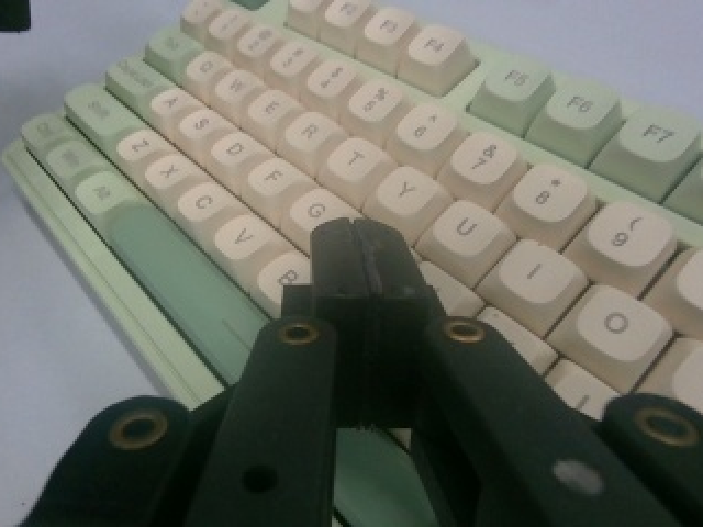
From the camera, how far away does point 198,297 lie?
119mm

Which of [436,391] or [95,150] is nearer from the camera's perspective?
[436,391]

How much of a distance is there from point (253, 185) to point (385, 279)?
2.56 inches

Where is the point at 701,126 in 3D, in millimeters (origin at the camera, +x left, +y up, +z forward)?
(-83, 33, 118)

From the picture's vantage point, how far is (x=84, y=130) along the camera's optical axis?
0.537 feet

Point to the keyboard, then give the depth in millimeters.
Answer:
[537,154], 130 millimeters

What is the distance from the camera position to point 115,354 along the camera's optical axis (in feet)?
0.463

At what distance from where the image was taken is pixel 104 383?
0.448 feet

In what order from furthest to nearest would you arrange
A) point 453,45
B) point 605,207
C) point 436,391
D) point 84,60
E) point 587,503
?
point 84,60, point 453,45, point 605,207, point 436,391, point 587,503

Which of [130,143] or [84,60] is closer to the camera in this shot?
[130,143]

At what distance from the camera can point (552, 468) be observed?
0.050m

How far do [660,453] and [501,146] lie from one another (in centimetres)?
8.6

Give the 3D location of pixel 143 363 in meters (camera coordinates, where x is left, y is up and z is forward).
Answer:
(0.061, -0.030, 0.137)

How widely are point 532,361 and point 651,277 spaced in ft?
0.103

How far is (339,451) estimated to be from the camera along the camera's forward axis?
87 mm

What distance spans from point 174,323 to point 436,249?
0.070 metres

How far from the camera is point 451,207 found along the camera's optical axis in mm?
120

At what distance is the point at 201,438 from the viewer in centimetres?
5.9
